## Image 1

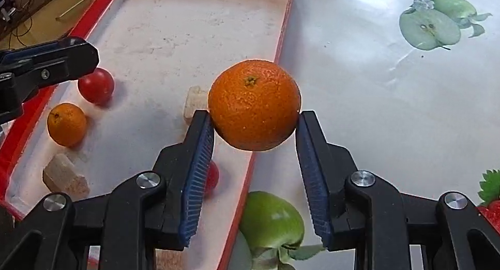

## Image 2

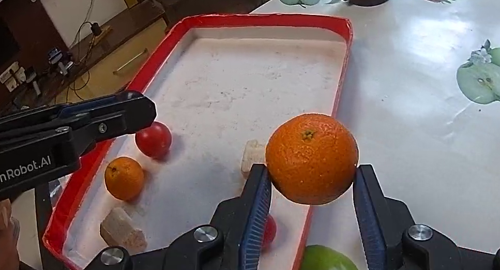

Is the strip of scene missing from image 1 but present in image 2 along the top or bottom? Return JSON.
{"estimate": "top"}
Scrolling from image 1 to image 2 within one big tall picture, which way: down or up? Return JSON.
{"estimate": "up"}
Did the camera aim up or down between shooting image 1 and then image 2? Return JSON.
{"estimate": "up"}
